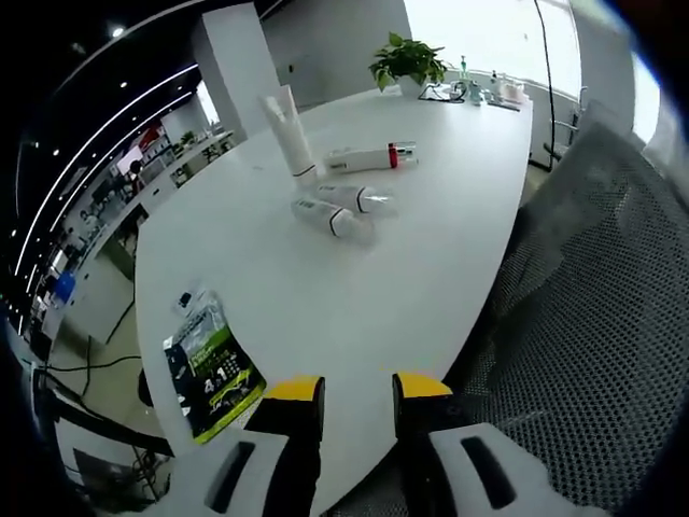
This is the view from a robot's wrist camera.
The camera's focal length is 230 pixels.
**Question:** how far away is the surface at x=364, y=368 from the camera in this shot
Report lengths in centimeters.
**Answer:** 16.6cm

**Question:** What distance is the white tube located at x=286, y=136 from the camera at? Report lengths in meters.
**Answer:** 0.291m

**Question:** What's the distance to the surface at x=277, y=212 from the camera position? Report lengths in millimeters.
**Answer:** 342mm

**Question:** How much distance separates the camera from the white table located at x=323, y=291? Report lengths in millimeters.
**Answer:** 223mm

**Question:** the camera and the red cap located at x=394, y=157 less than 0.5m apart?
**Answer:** yes

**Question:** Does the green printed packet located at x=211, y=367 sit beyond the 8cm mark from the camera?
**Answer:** yes

